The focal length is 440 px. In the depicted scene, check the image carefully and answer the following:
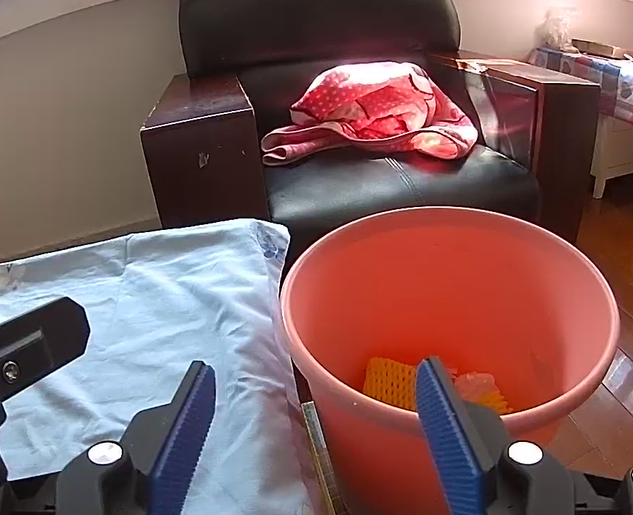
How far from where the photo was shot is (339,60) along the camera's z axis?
3.646 ft

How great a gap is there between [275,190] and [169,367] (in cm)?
56.8

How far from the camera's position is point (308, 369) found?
22.8 centimetres

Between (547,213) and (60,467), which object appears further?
(547,213)

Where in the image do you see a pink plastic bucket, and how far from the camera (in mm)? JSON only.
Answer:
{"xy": [457, 284], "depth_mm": 376}

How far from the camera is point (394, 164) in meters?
0.881

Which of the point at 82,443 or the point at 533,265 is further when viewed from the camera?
the point at 533,265

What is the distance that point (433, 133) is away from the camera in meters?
0.905

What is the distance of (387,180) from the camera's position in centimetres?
82.8

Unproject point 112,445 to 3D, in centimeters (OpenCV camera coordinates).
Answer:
(-4.0, 3.7, 7.5)

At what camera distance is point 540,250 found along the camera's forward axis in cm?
32.0

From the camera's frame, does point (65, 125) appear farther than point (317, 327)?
Yes

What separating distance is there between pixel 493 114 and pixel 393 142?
264 mm

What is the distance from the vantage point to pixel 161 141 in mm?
632

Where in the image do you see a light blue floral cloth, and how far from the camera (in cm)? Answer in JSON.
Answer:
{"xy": [170, 326], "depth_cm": 33.0}

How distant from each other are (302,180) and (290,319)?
61.7 cm

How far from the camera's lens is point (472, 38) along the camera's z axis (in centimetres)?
143.3

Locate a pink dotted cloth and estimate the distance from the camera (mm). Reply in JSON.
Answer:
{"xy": [378, 104], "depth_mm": 956}

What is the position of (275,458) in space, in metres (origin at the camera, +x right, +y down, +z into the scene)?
(-0.021, 0.105, 0.215)

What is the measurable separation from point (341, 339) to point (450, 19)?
1161 millimetres
